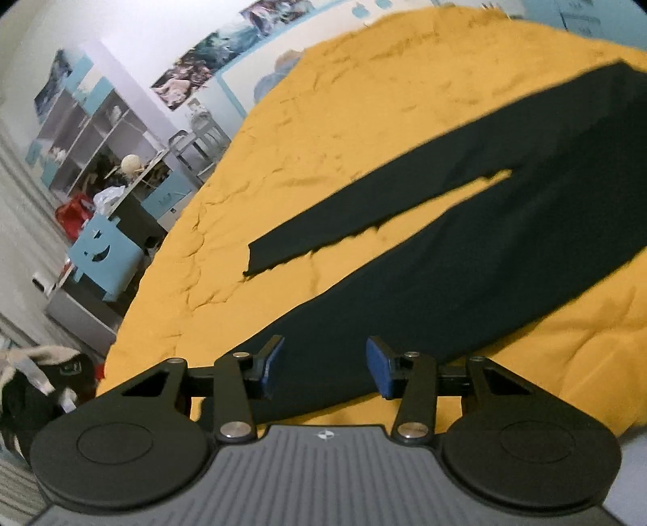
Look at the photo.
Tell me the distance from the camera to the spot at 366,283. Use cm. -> 29 centimetres
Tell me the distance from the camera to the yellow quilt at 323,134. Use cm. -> 76 centimetres
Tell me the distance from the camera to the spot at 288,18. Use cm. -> 144 centimetres
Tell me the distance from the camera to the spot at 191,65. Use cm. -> 159 centimetres
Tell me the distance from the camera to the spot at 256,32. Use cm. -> 149 centimetres
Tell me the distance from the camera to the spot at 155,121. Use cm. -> 170 centimetres
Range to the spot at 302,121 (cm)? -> 94 centimetres
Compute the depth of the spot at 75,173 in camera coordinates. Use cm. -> 184 centimetres
